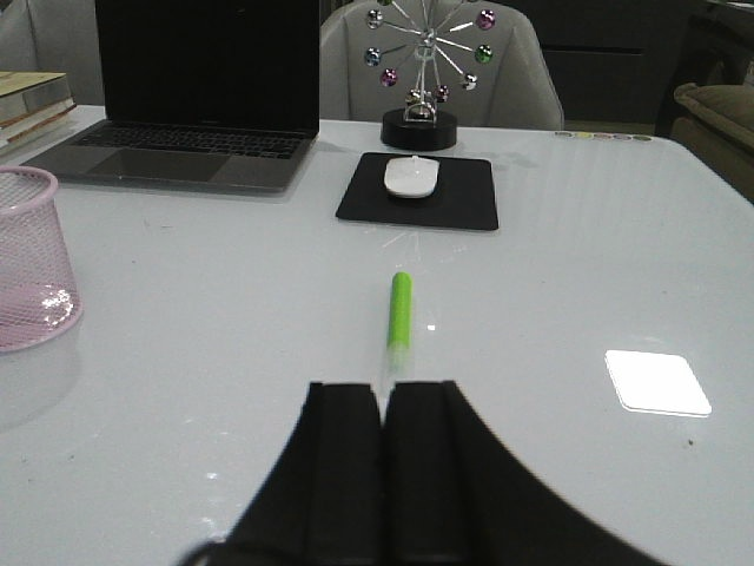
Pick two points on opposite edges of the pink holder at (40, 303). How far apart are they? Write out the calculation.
Real size ≈ 11.8 cm
Opposite edges: (41, 170), (41, 341)
Size in pixels = 341 - 170 = 171 px
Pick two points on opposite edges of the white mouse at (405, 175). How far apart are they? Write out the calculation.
Real size ≈ 5.6 cm
Opposite edges: (386, 172), (436, 180)
Size in pixels = √((436 - 386)² + (180 - 172)²) = 51 px
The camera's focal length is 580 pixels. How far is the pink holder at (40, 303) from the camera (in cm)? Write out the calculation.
Distance = focal length · real size / size in pixels = 580 · 11.8 / 171 = 40.0 cm
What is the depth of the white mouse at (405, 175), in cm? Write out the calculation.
Distance = focal length · real size / size in pixels = 580 · 5.6 / 51 = 63.7 cm
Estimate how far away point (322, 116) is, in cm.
97.1
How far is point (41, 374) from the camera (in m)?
0.37
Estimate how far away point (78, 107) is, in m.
0.91
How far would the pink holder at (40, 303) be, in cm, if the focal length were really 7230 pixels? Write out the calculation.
Distance = focal length · real size / size in pixels = 7230 · 11.8 / 171 = 498.9 cm
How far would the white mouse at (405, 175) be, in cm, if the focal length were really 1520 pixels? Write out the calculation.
Distance = focal length · real size / size in pixels = 1520 · 5.6 / 51 = 166.9 cm
